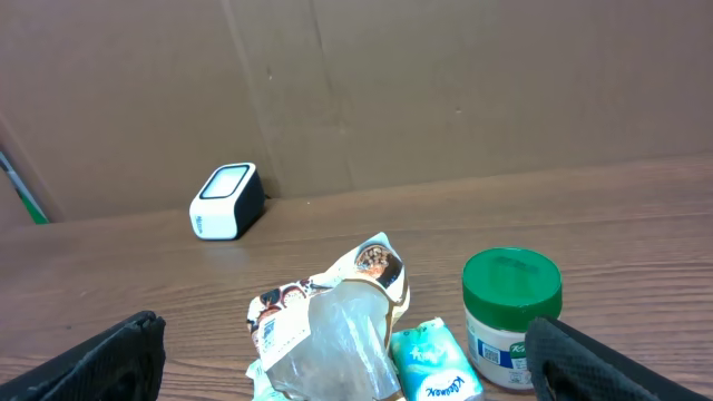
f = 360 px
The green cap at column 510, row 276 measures 0.061 m across.
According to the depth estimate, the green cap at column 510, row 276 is 0.252 m from the camera.
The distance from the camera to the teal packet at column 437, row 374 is 0.255 m.
